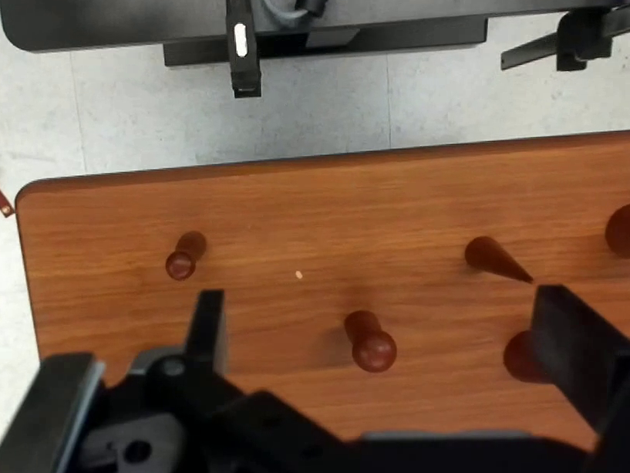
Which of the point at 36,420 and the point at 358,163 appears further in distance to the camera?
the point at 358,163

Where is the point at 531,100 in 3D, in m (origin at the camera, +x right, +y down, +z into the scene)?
(0.417, -0.262, 1.120)

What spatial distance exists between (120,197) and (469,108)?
34.48 inches

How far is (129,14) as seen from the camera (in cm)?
37.8

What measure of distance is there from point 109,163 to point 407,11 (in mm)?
847

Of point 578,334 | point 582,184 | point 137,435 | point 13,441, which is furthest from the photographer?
point 582,184

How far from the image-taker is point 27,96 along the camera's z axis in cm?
106.4

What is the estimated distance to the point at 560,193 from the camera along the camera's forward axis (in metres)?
0.405

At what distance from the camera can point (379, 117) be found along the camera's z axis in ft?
3.622

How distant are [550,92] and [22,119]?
1019 millimetres

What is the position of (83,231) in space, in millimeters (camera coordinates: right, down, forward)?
(-161, -4, 386)

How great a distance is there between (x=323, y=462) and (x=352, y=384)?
0.343m

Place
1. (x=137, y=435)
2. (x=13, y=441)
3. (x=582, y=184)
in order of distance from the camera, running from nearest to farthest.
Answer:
(x=13, y=441) → (x=137, y=435) → (x=582, y=184)

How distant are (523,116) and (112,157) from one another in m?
0.804

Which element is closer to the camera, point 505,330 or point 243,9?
point 243,9

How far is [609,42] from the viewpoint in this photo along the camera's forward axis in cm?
41.0

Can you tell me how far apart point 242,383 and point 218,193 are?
139 millimetres

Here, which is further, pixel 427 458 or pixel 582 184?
pixel 582 184

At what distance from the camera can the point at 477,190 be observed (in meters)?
0.400

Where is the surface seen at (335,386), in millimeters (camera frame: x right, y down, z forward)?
(15, 110, 413)

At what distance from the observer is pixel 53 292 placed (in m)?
0.390

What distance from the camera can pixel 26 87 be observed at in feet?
3.481

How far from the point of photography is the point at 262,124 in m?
1.094
